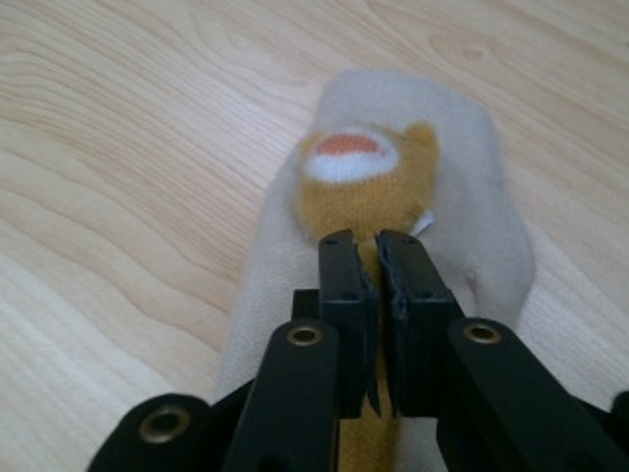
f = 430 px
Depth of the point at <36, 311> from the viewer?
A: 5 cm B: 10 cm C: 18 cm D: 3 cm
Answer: C: 18 cm
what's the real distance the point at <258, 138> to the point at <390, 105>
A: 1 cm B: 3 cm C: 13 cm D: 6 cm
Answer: D: 6 cm
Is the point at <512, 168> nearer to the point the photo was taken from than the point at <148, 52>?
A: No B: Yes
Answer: B: Yes
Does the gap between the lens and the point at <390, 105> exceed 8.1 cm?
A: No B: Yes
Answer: B: Yes
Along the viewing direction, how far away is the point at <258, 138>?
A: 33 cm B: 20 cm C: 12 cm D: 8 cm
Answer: B: 20 cm
